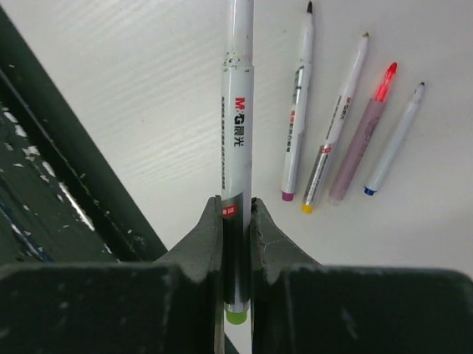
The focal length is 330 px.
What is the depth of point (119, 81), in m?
0.23
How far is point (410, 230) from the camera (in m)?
0.25
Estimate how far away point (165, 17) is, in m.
0.21
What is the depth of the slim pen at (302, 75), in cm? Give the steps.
Real size: about 13.3 cm
Endpoints: (287, 201), (312, 3)
Size in pixels = sqrt((312 - 287)^2 + (201 - 3)^2) = 200 px
Depth = focal length * real size / size in pixels = 330 * 13.3 / 200 = 21.9 cm
